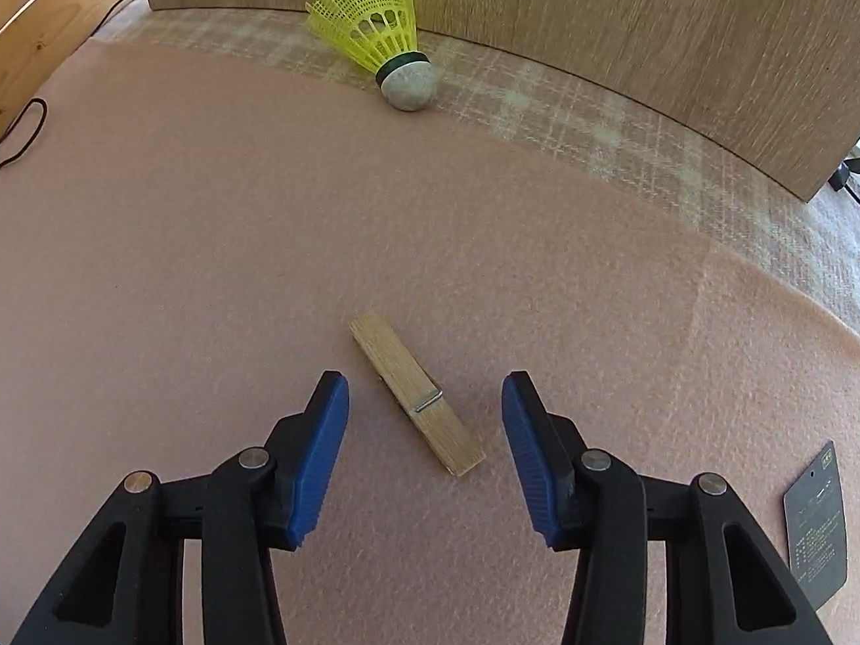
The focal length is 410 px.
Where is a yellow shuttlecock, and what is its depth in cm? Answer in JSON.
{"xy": [361, 12], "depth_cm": 15.7}
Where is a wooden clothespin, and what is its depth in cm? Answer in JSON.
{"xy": [415, 391], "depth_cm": 12.0}
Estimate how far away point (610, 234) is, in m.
0.152
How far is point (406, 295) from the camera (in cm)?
14.5
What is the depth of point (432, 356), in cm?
13.6
